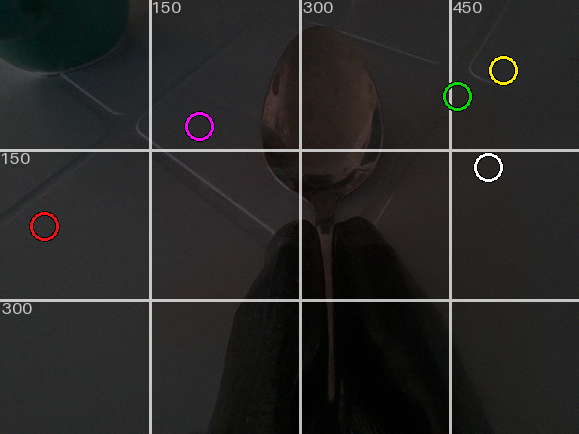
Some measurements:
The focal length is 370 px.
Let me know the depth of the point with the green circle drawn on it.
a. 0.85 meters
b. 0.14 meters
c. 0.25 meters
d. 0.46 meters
b
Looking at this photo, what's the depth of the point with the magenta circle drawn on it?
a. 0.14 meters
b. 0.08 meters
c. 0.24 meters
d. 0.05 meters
a
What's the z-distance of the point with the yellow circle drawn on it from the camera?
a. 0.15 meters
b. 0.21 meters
a
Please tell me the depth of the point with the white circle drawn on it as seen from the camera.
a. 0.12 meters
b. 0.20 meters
a
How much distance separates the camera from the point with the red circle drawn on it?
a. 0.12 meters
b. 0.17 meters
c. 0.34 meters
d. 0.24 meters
a
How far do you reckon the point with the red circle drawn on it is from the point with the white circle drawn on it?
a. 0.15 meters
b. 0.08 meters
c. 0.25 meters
a
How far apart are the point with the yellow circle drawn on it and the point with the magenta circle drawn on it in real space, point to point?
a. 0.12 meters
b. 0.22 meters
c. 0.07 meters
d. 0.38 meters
a
